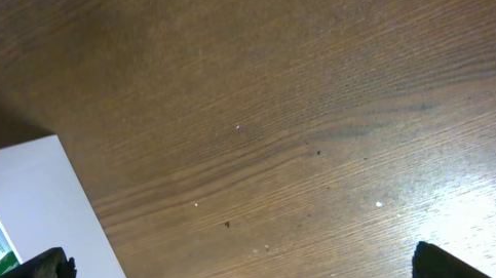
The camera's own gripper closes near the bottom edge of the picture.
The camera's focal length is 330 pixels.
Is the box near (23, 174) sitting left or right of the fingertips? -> Left.
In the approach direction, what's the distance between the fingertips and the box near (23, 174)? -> 13.0 cm.
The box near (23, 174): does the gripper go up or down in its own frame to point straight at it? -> Down.
